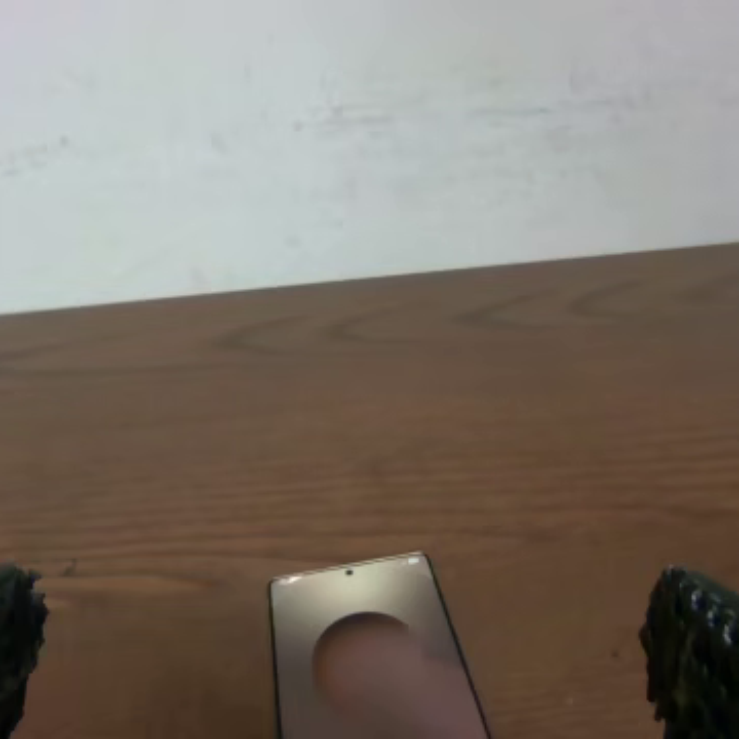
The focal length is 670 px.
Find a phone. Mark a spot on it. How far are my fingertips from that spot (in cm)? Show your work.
Where the fingertips would meet: pixel (341, 606), depth ≈ 9.5 cm
Phone: pixel (372, 676), depth ≈ 26.2 cm
Forward = object depth - fingertip depth = 26.2 - 9.5 = 16.7 cm
Right of the fingertips ≈ 1.1 cm
Down from the fingertips ≈ 8.7 cm
Distance = √(forward² + right² + down²) = √(16.7² + 1.1² + 8.7²) = 18.9 cm
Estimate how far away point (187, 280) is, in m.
0.601
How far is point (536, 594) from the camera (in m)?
0.303
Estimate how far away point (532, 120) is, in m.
0.574
